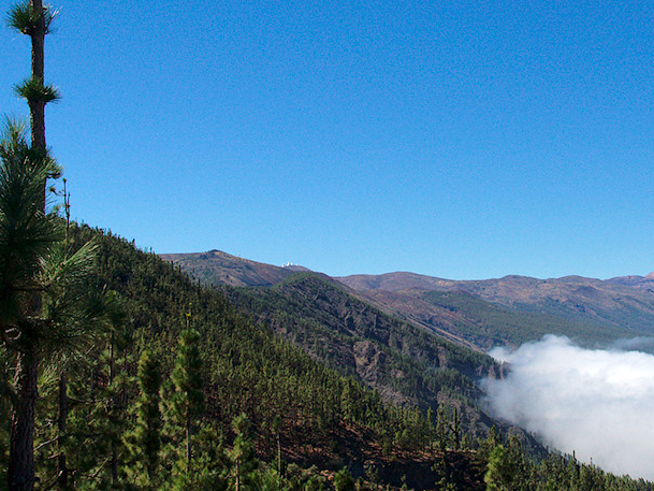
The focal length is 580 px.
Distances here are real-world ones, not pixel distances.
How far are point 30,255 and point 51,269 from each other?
0.99ft

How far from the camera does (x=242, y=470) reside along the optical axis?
38.6 m

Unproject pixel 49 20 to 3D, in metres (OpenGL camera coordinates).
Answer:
(-3.87, 3.34, -9.44)

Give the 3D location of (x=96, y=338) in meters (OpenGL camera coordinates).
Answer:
(-2.67, -1.10, -8.14)

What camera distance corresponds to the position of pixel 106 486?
71.6 ft

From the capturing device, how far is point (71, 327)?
7.77 meters

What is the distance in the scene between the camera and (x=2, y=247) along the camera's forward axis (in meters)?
7.47

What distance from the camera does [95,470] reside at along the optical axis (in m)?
26.6

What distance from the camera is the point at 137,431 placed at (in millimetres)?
33330

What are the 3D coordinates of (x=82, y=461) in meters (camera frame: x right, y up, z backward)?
(-8.03, -7.42, -23.59)

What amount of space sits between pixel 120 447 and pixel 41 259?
25.2 metres

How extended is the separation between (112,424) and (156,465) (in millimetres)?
8724

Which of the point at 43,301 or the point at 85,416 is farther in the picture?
the point at 85,416

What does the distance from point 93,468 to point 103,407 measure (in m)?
2.50

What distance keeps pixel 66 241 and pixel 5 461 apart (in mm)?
7747

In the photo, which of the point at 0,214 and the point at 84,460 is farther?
the point at 84,460

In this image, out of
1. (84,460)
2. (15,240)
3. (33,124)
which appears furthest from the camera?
(84,460)

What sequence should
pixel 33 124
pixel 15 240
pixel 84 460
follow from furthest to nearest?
pixel 84 460 → pixel 33 124 → pixel 15 240

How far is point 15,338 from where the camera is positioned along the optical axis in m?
7.87

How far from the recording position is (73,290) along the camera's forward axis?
25.7 feet

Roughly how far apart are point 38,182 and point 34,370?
90.2 inches

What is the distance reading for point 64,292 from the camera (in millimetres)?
7854

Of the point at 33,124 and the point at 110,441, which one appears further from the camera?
the point at 110,441
